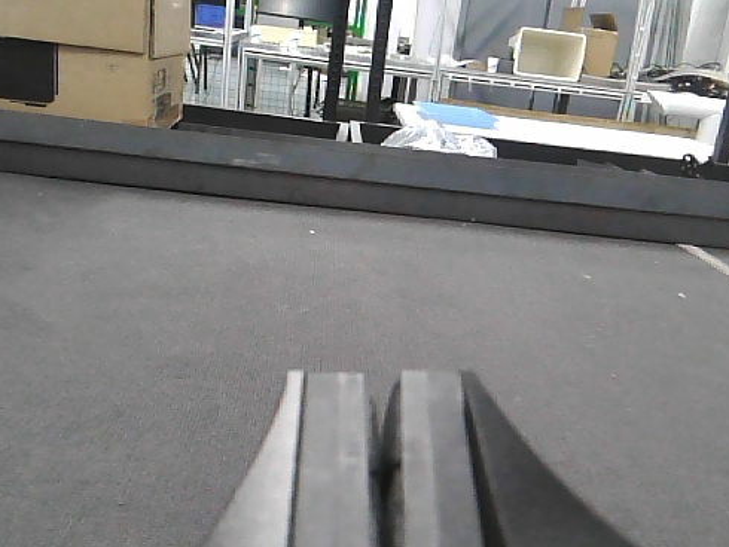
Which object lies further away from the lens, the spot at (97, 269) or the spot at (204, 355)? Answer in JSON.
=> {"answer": "spot at (97, 269)"}
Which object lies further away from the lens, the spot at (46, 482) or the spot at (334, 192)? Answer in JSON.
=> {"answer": "spot at (334, 192)"}
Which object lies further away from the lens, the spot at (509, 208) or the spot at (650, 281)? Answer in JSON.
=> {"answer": "spot at (509, 208)"}
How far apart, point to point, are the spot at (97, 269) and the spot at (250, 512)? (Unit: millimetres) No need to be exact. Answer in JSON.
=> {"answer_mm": 602}
